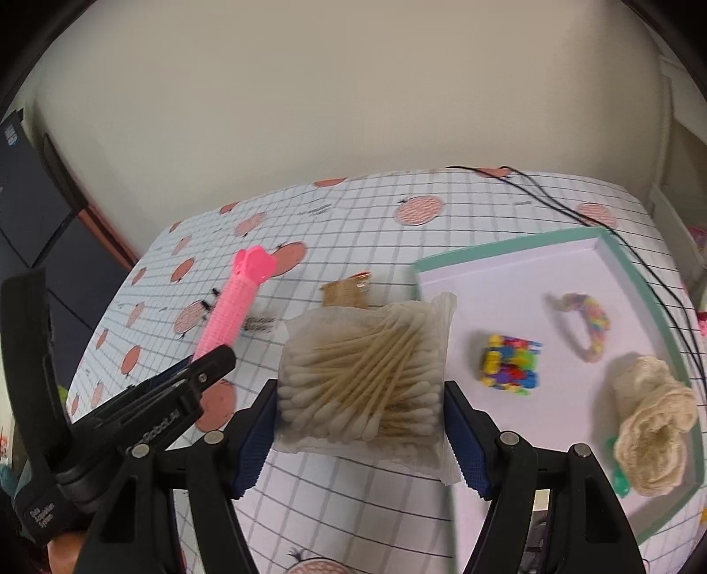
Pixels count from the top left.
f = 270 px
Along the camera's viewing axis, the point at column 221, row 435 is seven centimetres out.
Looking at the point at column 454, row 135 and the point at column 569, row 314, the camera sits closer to the point at column 569, row 314.
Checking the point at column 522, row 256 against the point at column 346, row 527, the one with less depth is the point at column 346, row 527.
